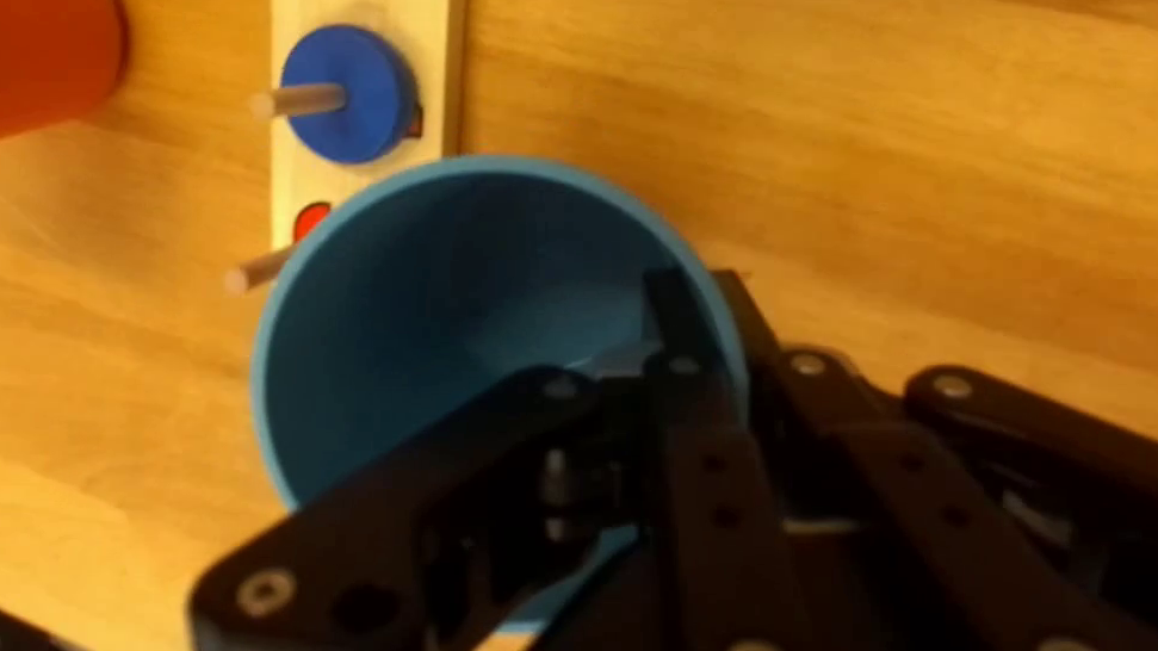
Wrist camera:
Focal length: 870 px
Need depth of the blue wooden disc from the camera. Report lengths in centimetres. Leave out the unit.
23.1

